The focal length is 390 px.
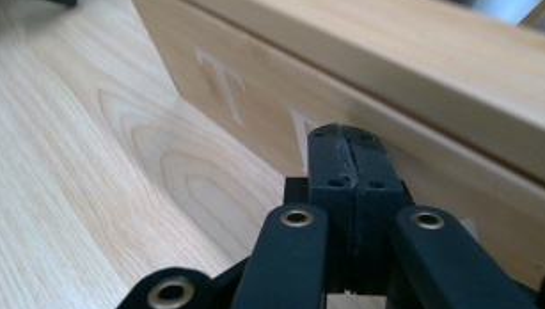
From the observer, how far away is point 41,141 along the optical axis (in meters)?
0.222

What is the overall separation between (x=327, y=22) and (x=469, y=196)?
0.052 metres

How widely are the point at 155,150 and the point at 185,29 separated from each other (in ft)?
0.233

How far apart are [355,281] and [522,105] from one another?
4.7cm

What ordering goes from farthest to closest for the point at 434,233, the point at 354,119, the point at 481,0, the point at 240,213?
1. the point at 240,213
2. the point at 481,0
3. the point at 354,119
4. the point at 434,233

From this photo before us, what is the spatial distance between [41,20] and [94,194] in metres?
0.202

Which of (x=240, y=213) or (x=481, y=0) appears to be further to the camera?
(x=240, y=213)

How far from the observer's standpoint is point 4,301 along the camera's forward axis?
163mm

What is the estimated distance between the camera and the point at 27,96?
0.252 metres

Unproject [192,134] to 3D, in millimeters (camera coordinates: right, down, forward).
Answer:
(-40, -11, 202)

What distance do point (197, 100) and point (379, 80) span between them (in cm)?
13.1

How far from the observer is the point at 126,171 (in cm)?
19.4

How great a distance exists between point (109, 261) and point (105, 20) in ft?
0.673

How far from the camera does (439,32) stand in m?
0.080

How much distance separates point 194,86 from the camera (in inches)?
7.51

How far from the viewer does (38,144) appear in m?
0.220

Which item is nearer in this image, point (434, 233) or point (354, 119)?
point (434, 233)

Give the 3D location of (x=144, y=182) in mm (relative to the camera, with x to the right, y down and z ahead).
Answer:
(-59, 13, 187)

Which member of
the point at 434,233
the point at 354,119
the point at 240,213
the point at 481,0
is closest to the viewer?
the point at 434,233

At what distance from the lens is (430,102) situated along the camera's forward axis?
0.077 metres

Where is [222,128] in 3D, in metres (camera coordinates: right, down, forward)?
(-0.025, -0.013, 0.199)

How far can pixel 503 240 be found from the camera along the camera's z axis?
0.075 metres

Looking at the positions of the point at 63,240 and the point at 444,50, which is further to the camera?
the point at 63,240
